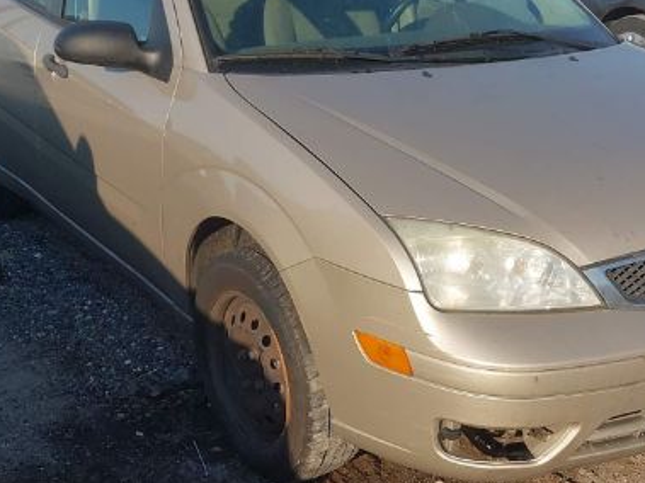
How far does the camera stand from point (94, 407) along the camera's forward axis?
3.75m

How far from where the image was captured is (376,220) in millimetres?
2662

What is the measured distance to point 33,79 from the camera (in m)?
4.36

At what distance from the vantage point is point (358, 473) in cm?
332

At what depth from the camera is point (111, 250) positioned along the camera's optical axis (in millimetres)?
3974

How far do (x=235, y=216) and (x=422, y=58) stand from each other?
0.89 meters

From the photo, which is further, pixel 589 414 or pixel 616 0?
pixel 616 0

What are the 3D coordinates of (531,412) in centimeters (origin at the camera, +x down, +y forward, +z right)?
(40, 256, 49)

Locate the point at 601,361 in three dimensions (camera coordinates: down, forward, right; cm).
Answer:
(28, 255, 66)

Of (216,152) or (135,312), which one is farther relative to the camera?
(135,312)

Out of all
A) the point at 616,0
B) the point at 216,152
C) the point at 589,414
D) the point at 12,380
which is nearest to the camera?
the point at 589,414

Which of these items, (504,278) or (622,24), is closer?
(504,278)

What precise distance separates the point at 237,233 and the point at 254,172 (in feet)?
0.77

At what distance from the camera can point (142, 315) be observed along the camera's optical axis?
441cm

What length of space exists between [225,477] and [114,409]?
1.94ft

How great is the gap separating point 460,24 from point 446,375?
63.4 inches

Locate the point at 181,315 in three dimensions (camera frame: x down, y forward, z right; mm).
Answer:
(229, 3504, -438)

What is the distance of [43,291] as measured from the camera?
468 cm

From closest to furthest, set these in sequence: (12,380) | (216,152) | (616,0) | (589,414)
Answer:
(589,414), (216,152), (12,380), (616,0)

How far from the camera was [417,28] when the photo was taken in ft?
12.1

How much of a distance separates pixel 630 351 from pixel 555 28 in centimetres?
172

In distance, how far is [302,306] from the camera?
2839mm

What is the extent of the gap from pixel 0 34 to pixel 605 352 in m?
3.14
